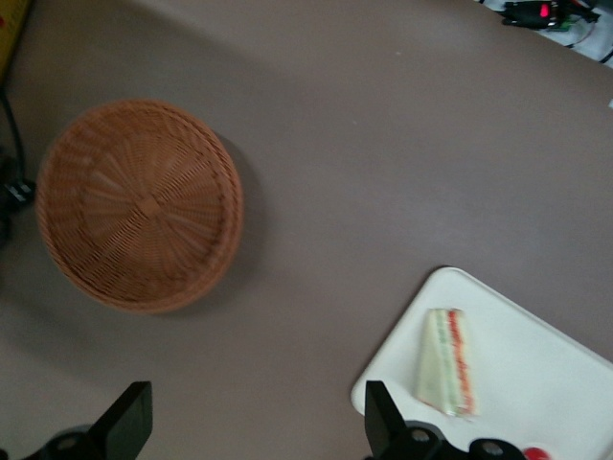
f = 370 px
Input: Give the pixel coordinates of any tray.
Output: (535, 356)
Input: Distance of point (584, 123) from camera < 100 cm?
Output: yes
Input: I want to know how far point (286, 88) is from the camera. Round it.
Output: Looks like 53 cm.
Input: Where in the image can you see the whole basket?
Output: (139, 205)
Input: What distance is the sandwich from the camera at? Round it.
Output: Roughly 54 cm from the viewpoint.
